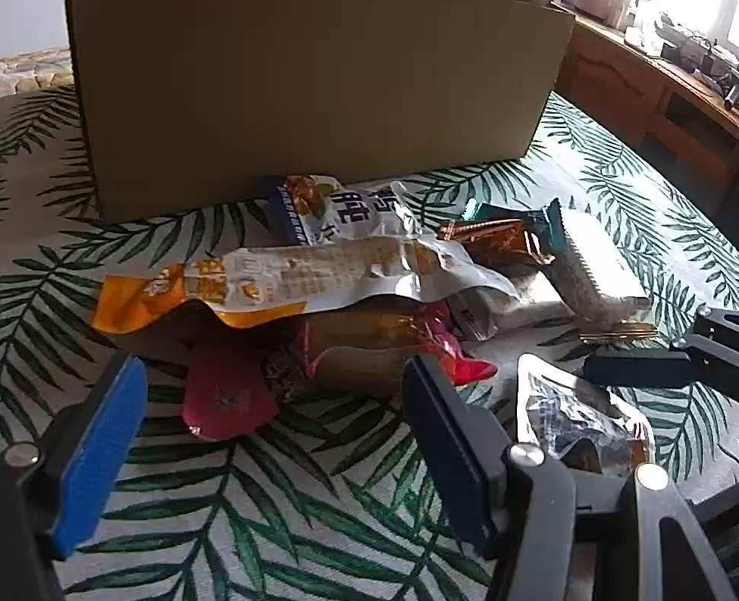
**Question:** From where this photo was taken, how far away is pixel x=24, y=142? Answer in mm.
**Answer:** approx. 237 millimetres

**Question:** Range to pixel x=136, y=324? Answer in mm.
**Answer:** approx. 141 millimetres

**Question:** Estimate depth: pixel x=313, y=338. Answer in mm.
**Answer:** approx. 154 millimetres

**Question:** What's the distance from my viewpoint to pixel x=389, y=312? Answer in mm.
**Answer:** approx. 164 millimetres

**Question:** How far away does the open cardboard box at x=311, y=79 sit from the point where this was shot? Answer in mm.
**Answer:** approx. 201 millimetres

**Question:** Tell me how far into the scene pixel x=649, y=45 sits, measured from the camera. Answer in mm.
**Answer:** approx. 1086 millimetres

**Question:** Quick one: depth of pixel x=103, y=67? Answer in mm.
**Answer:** approx. 145 millimetres

